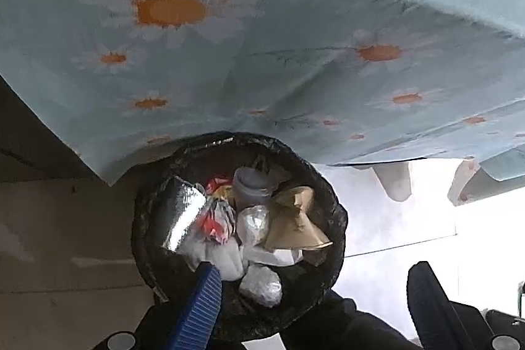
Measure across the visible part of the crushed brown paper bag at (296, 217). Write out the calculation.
Actual size ≈ 7.6 cm
Endpoints: (296, 187), (297, 248)
Size in pixels = √((297 − 296)² + (248 − 187)²) = 61 px
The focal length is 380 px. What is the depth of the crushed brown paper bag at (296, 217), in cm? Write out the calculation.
Depth = focal length × actual size ÷ size in pixels = 380 × 7.6 ÷ 61 = 47.3 cm
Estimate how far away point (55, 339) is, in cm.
71.2
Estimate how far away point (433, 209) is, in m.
1.235
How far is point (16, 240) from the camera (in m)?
0.696
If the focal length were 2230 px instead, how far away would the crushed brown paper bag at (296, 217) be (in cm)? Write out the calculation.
Depth = focal length × actual size ÷ size in pixels = 2230 × 7.6 ÷ 61 = 277.8 cm
